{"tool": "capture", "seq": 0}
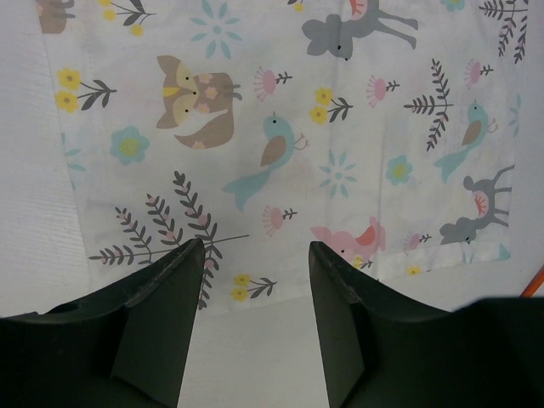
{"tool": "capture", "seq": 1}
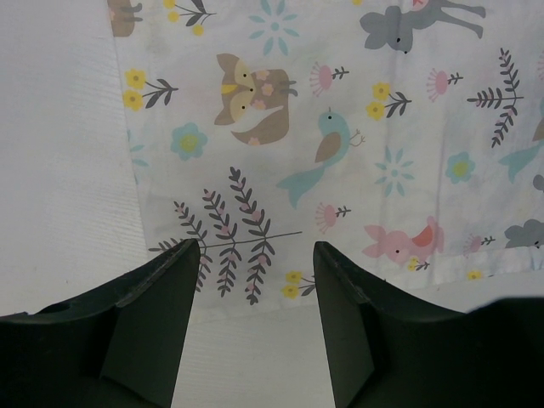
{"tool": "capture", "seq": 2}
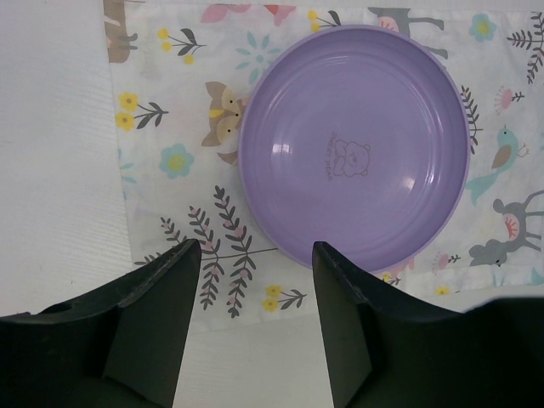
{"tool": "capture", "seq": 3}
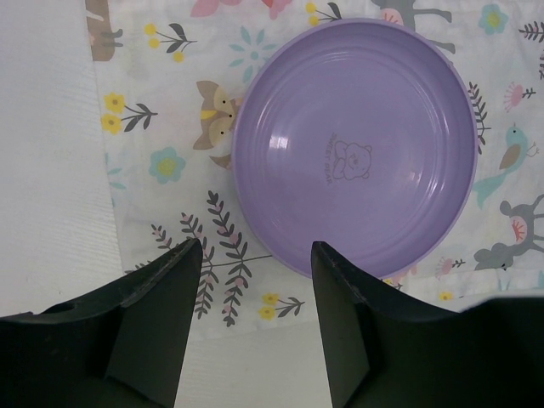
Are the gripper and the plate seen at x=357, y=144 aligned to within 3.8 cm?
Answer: No.
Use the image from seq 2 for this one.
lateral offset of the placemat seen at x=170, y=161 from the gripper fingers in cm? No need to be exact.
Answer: 7 cm left.
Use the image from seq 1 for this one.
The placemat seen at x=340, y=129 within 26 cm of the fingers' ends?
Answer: Yes.
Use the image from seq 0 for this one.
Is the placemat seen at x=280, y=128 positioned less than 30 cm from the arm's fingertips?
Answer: Yes.
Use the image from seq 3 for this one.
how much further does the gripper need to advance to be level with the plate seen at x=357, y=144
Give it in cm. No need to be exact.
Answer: 13 cm.
